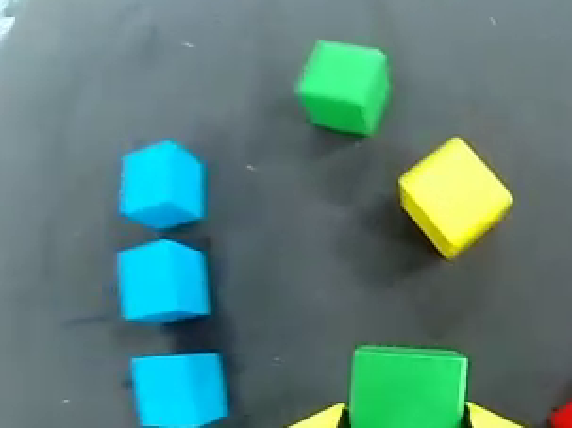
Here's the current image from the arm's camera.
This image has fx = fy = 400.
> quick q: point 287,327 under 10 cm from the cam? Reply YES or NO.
NO.
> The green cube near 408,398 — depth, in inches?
3.7 in.
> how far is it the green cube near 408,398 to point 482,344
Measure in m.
0.069 m.
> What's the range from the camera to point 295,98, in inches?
8.0 in.
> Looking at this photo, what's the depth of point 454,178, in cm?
13.5 cm.
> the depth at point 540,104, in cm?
16.1 cm.
